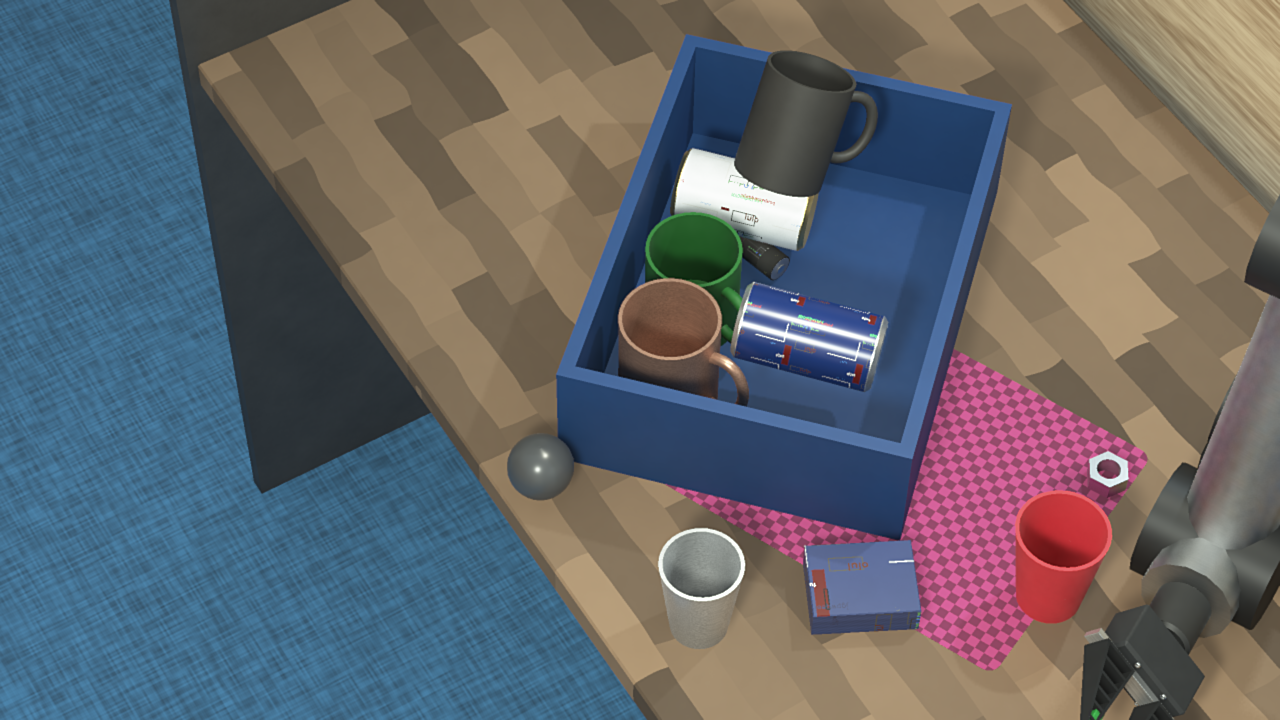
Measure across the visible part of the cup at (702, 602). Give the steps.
True span ≈ 10.0 cm
Edge pixels: (702, 528), (702, 648)
Apparent span = 648 - 528 = 120 px
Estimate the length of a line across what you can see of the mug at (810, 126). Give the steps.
True span ≈ 12.6 cm
Edge pixels: (788, 195), (831, 62)
Apparent span = √((831 - 788)² + (195 - 62)²) = 140 px
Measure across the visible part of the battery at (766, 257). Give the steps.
True span ≈ 5.0 cm
Edge pixels: (740, 238), (784, 271)
Apparent span = √((784 - 740)² + (271 - 238)²) = 55 px
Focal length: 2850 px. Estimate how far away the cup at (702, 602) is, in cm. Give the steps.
Distance = focal length · true span / apparent span = 2850 · 10.0 / 120 = 237.5 cm
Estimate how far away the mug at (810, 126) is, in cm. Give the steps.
Distance = focal length · true span / apparent span = 2850 · 12.6 / 140 = 256.5 cm
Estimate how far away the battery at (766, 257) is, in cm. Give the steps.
Distance = focal length · true span / apparent span = 2850 · 5.0 / 55 = 259.1 cm
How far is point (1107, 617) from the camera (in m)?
2.35
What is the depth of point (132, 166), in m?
3.57
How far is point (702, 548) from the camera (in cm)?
230.1
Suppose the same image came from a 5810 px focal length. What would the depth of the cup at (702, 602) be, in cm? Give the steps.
Distance = focal length · true span / apparent span = 5810 · 10.0 / 120 = 484.2 cm
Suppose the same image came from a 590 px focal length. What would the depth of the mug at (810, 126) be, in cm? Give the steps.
Distance = focal length · true span / apparent span = 590 · 12.6 / 140 = 53.1 cm
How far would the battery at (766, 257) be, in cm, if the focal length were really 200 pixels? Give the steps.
Distance = focal length · true span / apparent span = 200 · 5.0 / 55 = 18.2 cm
